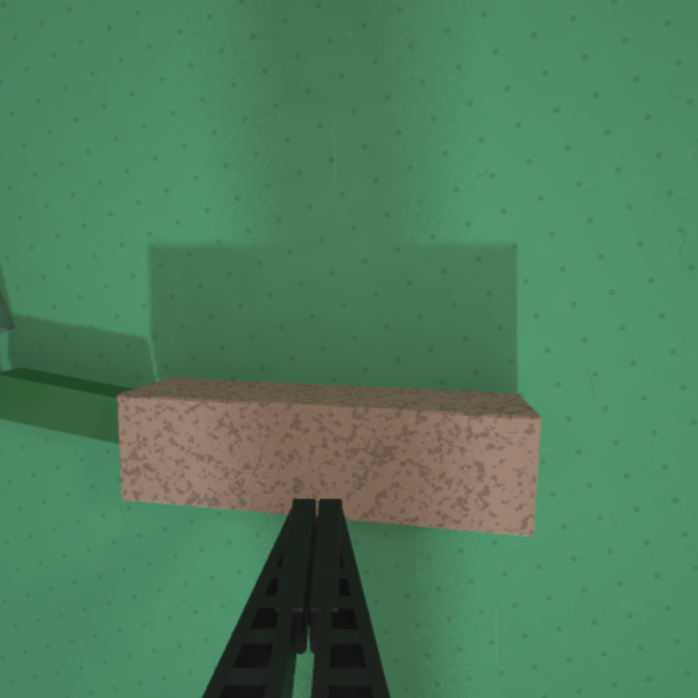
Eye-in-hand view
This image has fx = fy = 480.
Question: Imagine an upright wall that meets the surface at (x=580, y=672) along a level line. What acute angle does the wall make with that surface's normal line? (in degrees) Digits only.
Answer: 0

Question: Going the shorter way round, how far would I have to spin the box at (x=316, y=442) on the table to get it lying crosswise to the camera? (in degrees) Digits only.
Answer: 1

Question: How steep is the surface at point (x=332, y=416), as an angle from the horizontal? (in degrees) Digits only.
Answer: 1

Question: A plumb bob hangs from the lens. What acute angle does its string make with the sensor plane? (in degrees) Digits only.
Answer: 79

